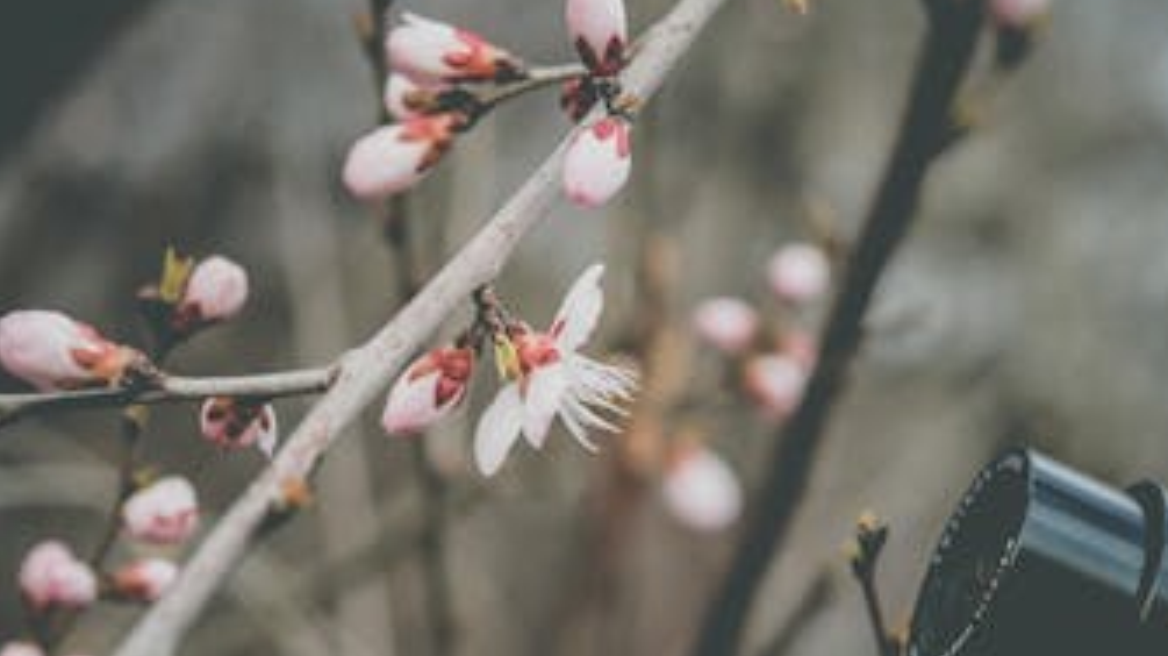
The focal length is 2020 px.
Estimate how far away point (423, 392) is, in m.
0.253
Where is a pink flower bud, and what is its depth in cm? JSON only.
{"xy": [61, 350], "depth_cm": 25.2}
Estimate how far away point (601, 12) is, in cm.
25.6
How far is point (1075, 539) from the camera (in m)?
0.269
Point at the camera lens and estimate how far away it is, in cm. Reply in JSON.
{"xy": [1068, 605], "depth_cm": 26.8}
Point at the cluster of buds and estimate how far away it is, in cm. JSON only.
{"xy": [468, 92], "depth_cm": 26.8}
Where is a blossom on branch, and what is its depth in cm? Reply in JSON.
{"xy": [552, 382], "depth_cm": 24.8}
